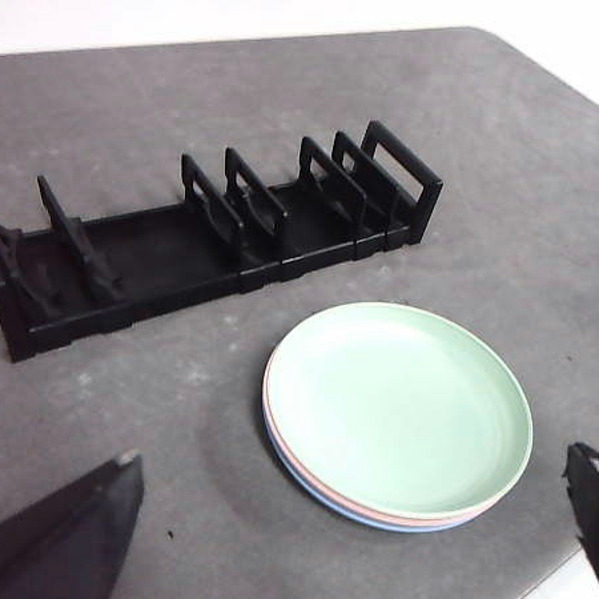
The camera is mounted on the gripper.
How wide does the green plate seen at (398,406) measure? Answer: 203 millimetres.
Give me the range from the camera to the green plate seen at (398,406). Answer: 486 millimetres.
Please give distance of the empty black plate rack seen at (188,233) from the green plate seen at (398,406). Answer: 258 millimetres.
